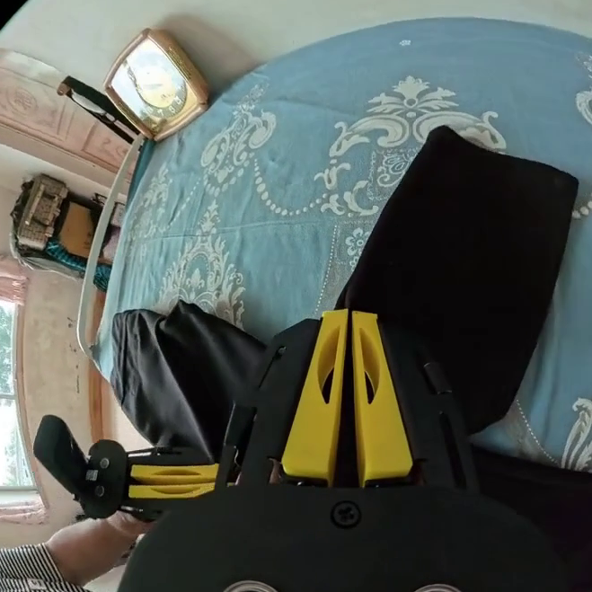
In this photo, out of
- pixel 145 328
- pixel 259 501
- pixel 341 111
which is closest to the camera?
pixel 259 501

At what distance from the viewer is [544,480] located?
0.341 ft

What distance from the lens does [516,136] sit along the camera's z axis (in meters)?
0.193

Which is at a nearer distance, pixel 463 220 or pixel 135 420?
pixel 463 220

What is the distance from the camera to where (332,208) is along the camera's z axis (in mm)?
319

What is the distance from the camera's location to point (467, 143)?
217 millimetres

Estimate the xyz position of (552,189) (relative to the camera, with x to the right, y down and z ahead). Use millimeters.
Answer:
(259, -125, 160)

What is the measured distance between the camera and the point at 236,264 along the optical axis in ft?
1.334

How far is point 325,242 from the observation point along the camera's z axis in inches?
12.40

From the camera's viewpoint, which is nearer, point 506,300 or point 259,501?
point 259,501

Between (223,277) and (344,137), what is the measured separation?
0.290 metres

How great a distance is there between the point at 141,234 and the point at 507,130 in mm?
884

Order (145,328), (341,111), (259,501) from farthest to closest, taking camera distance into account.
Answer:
(145,328) > (341,111) > (259,501)

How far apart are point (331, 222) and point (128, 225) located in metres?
0.818

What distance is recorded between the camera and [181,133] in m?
0.726

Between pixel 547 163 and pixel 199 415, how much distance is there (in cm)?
57.9

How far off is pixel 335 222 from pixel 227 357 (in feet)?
0.758

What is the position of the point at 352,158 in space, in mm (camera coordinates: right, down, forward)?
(71, -192, 317)

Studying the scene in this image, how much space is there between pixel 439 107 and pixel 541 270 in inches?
10.30

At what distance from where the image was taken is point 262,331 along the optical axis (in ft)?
1.142

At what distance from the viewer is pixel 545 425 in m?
0.131

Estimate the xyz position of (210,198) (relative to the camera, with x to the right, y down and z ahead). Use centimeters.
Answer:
(-18.3, -20.3, 50.1)
